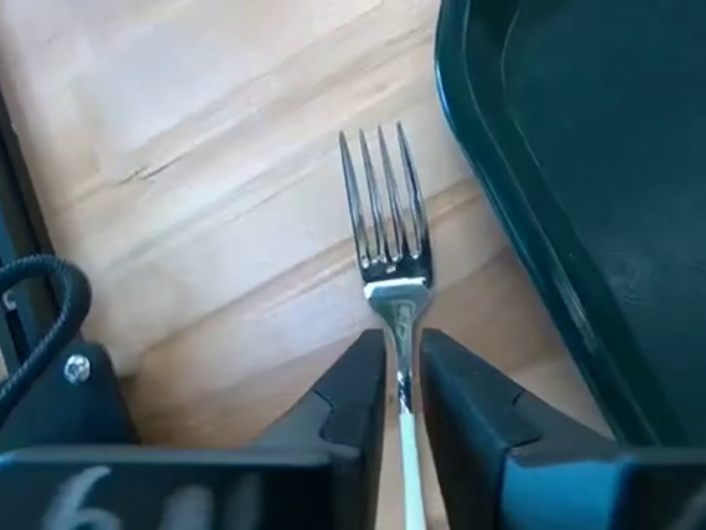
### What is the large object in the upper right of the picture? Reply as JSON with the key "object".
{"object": "dark green tray"}

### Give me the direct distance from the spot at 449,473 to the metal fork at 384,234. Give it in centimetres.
Around 10.0 cm.

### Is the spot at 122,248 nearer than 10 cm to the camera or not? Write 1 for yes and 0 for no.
0

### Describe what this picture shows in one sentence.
A metal fork lies on a light wooden surface between the dark jaws of a gripper, with a dark green tray to the right.

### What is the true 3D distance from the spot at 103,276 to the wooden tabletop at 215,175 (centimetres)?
That's roughly 6.3 cm.

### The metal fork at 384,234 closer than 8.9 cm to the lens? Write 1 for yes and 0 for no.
0

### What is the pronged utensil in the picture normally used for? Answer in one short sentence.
It is used for picking up and eating food.

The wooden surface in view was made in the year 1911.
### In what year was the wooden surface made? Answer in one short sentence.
The wooden surface was made in 1911.

